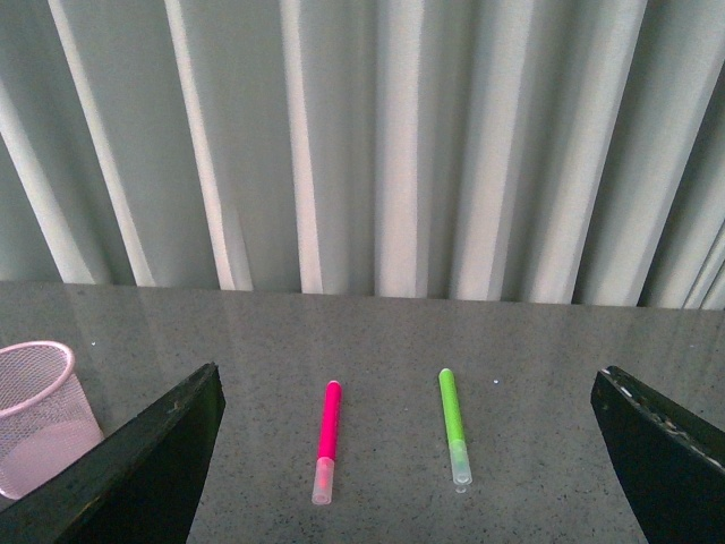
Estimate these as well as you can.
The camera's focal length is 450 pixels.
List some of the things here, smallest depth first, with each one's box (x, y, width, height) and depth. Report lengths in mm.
pink mesh cup: [0, 341, 103, 159]; 330 mm
pink marker: [312, 381, 30, 123]; 363 mm
green marker: [438, 368, 34, 125]; 379 mm

